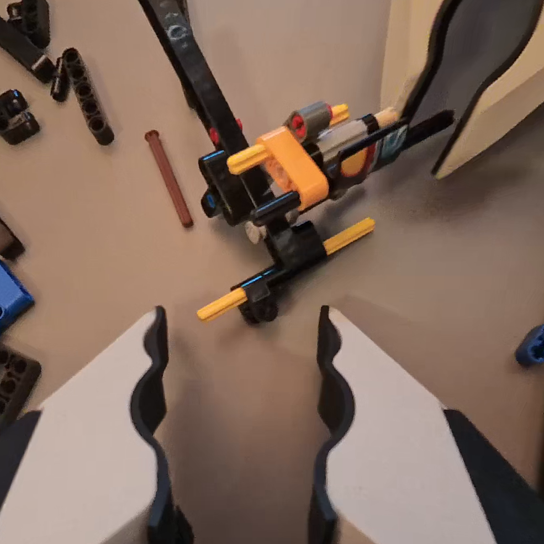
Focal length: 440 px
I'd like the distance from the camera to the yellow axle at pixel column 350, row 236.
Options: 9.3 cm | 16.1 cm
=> 16.1 cm
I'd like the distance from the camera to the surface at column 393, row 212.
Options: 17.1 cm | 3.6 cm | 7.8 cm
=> 17.1 cm
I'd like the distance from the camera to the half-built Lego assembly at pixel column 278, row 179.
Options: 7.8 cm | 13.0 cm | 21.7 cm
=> 13.0 cm
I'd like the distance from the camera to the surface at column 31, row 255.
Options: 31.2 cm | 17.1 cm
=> 17.1 cm
